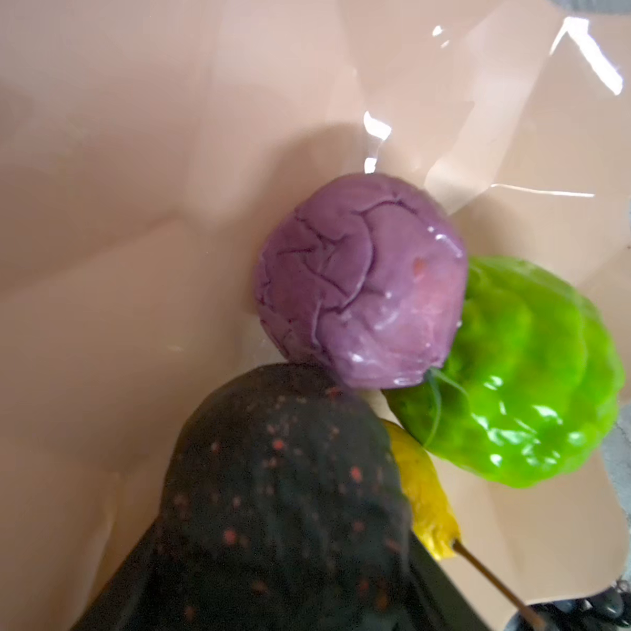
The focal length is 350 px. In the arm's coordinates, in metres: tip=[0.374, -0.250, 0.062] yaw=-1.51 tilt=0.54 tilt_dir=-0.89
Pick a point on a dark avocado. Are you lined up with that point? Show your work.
Dark avocado: pixel (271, 492)
Going straight down, the gripper lands at: (215, 447)
Gap right in the picture ≈ -0.012 m, ignoring height (the point only appears right of the landing spot because of the viewpoint)
Gap up in the picture ≈ 0.029 m, ignoring height (the point only appears below the landing spot because of the viewpoint)
Picture right, in the arm's axes = (cos(yaw), sin(yaw)) = (cos(-1.51), sin(-1.51)) = (0.061, -0.998)
Picture up, in the arm's axes = (-sin(yaw), cos(yaw)) = (0.998, 0.061)
Move = gap right × picture right + gap up × picture up = -0.012 × (0.061, -0.998) + 0.029 × (0.998, 0.061) = (0.028, 0.014) m
Target = tip + move = (0.374, -0.250) + (0.028, 0.014) = (0.402, -0.236) m
Distance to move = √(0.028² + 0.014²) = 0.031 m
Lined up (within 0.02 m)? 0.031 ≥ 0.02, so no
